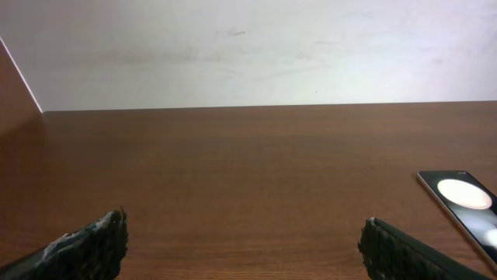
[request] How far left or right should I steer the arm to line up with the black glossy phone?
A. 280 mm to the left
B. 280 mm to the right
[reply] B. 280 mm to the right
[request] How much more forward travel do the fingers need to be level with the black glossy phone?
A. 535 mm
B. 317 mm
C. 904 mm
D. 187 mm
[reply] D. 187 mm
